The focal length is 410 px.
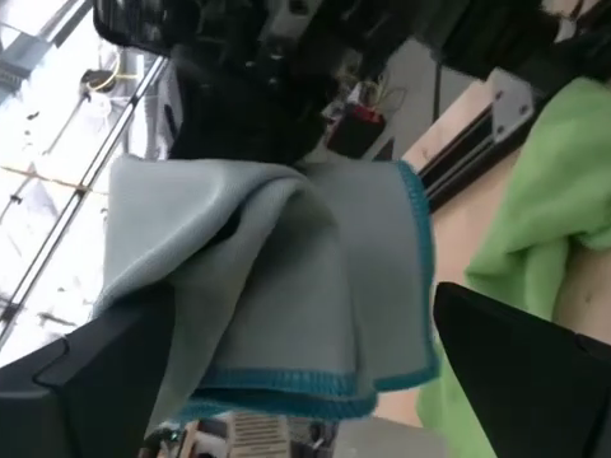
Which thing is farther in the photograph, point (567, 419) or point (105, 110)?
point (105, 110)

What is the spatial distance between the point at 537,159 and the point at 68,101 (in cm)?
368.7

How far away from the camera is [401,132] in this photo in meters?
3.45

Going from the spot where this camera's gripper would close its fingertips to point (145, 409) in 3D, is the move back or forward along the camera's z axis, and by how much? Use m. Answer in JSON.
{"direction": "back", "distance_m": 0.025}

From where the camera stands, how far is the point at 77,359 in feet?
0.20

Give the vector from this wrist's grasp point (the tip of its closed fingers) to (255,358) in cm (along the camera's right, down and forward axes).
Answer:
(-1.4, 1.5, 0.2)

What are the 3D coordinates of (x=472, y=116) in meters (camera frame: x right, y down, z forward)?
(0.224, -0.152, 0.576)

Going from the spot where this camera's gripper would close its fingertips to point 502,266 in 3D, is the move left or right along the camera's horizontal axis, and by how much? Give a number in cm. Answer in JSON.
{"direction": "right", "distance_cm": 15.4}

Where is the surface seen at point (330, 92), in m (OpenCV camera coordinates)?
(0.009, -0.054, 0.165)

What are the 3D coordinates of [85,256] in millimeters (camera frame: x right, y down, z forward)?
(-1803, 225, 3222)

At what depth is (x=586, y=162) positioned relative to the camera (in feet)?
1.05

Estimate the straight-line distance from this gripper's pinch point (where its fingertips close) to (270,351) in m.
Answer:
0.02

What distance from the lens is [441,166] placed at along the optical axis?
57.9 cm

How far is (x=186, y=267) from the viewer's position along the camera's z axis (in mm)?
102

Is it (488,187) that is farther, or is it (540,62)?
(488,187)

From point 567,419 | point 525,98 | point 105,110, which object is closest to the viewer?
point 567,419

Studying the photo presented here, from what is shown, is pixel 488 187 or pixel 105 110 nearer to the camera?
pixel 488 187

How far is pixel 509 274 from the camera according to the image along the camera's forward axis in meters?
0.34

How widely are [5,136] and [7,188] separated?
384 mm

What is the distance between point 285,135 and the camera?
16.1cm

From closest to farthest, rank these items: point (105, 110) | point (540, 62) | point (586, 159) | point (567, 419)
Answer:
point (567, 419), point (586, 159), point (540, 62), point (105, 110)

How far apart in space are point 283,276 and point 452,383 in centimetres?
34.6

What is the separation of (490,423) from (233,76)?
0.434ft

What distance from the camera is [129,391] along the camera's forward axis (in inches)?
3.02

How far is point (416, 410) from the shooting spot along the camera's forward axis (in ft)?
1.39

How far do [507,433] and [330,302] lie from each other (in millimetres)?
48

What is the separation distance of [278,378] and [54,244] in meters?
3.51
